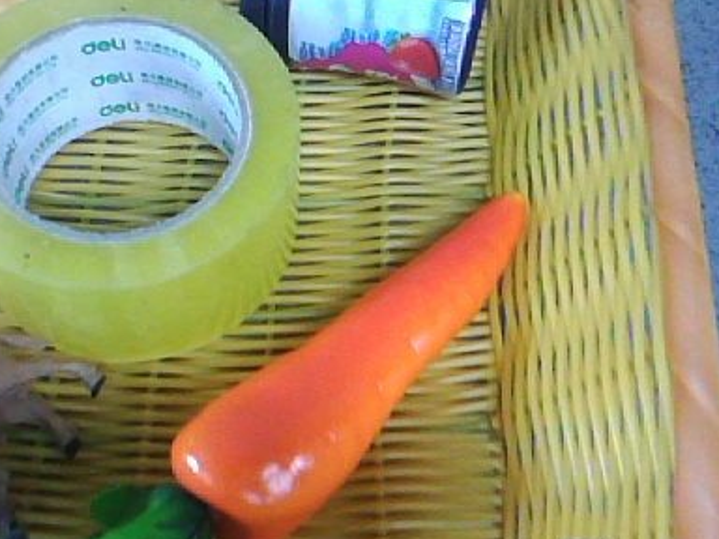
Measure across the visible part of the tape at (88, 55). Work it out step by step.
Physical size ≈ 12.1 cm
Edge pixels: (24, 1), (231, 327)
Size in the image = √((231 - 24)² + (327 - 1)²) = 386 px
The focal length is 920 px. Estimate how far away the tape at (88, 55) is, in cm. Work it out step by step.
Depth = focal length × physical size / size in the image = 920 × 12.1 / 386 = 28.8 cm
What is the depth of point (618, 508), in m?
0.231
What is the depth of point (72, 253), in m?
0.256
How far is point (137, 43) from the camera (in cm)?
29.8
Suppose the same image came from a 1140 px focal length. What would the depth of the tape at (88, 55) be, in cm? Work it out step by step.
Depth = focal length × physical size / size in the image = 1140 × 12.1 / 386 = 35.7 cm
